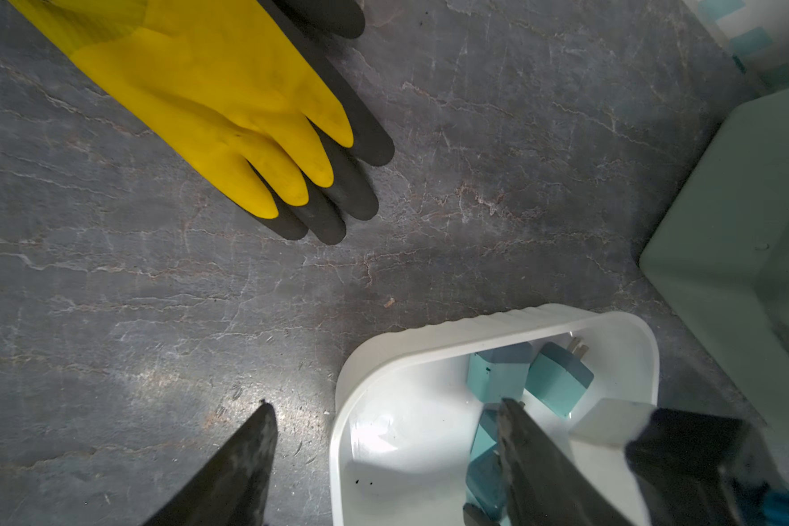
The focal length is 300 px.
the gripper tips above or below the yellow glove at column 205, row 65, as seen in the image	Below.
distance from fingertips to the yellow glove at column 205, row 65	7.2 in.
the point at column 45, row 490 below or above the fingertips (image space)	Below.
